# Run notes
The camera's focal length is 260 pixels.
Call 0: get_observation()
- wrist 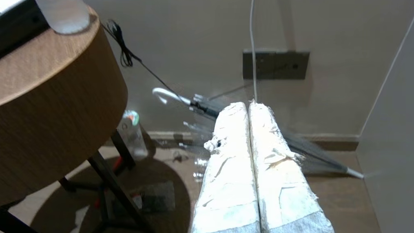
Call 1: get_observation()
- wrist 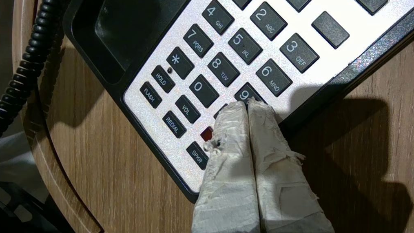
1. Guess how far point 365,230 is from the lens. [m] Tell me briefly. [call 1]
0.139 m from the camera.
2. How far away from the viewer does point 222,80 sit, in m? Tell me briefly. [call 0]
Around 0.781 m.
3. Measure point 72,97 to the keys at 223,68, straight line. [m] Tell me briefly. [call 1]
Straight line: 0.155 m.
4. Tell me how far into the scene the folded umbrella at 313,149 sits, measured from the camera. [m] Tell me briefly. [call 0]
It's 0.824 m away.
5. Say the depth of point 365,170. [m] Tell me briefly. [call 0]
It's 0.826 m away.
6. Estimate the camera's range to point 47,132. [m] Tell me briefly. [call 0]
Looks like 0.380 m.
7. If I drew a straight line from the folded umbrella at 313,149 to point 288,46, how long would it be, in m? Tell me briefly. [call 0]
I get 0.351 m.
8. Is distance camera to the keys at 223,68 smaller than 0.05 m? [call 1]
Nope.
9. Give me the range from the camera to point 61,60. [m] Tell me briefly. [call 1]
Its depth is about 0.227 m.
